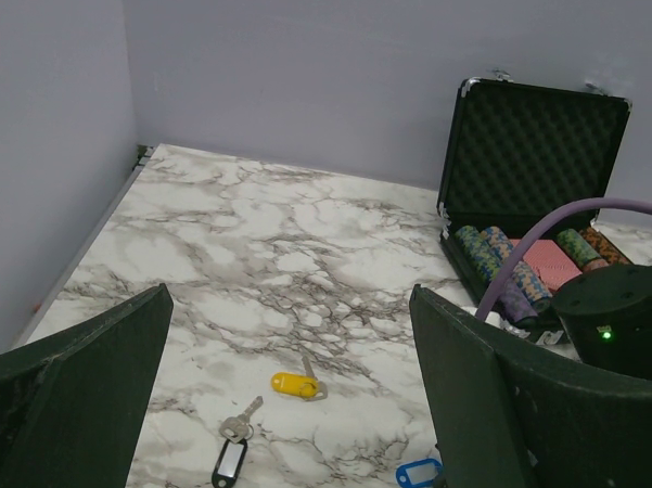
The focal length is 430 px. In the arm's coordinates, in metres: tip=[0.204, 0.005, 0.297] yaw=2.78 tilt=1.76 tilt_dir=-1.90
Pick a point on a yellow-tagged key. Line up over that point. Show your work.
Yellow-tagged key: at (303, 386)
Going straight down, the gripper lands: below the image
Offset right in the image: about 0.047 m
Offset up in the image: about 0.142 m
Image right, in the arm's axes = (cos(yaw), sin(yaw)) = (cos(2.78), sin(2.78)) = (-0.935, 0.354)
Image up, in the arm's axes = (-sin(yaw), cos(yaw)) = (-0.354, -0.935)
Move = offset right * image right + offset up * image up = 0.047 * (-0.935, 0.354) + 0.142 * (-0.354, -0.935) = (-0.094, -0.116) m
Goal = tip + move = (0.204, 0.005) + (-0.094, -0.116) = (0.110, -0.111) m
Length of the move = sqrt((-0.094)^2 + (-0.116)^2) = 0.149 m
Lined up before moving (within 0.02 m)? 0.149 >= 0.02, so no
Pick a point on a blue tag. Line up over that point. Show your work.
Blue tag: at (405, 480)
Going straight down, the gripper lands: below the image
Offset right in the image: about 0.144 m
Offset up in the image: about 0.059 m
Image right, in the arm's axes = (cos(yaw), sin(yaw)) = (cos(2.78), sin(2.78)) = (-0.935, 0.354)
Image up, in the arm's axes = (-sin(yaw), cos(yaw)) = (-0.354, -0.935)
Move = offset right * image right + offset up * image up = 0.144 * (-0.935, 0.354) + 0.059 * (-0.354, -0.935) = (-0.156, -0.004) m
Goal = tip + move = (0.204, 0.005) + (-0.156, -0.004) = (0.048, 0.001) m
Length of the move = sqrt((-0.156)^2 + (-0.004)^2) = 0.156 m
Lined up before moving (within 0.02 m)? 0.156 >= 0.02, so no
